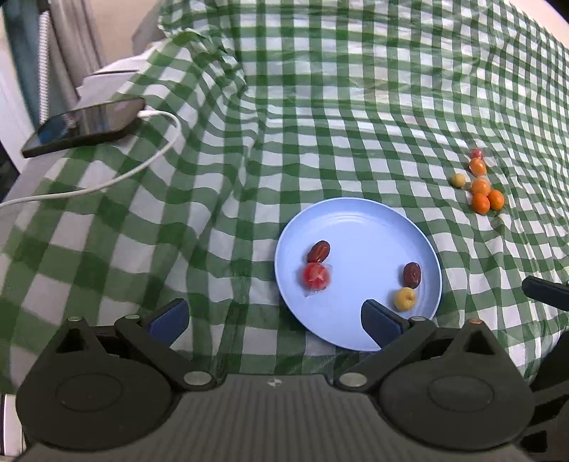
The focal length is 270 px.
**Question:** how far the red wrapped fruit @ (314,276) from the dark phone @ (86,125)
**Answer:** 296 millimeters

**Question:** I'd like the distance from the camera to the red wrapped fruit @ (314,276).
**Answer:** 269 millimeters

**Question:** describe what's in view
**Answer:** A black gripper is over a green and white checkered cloth with a light blue plate holding a few small fruit-like items, more small items at the upper right, and a dark phone-like device with a white cable at the left.

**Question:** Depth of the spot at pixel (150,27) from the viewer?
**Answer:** 437 millimeters

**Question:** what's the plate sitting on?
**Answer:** It's on a checkered cloth.

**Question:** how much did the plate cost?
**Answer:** Can't tell the plate's price from a photo.

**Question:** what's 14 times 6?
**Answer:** 14 times 6 is 84.

